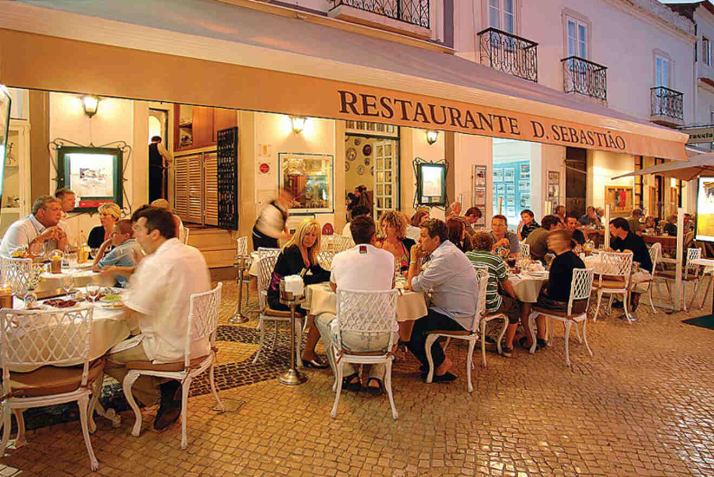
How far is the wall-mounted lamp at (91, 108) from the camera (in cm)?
737.9
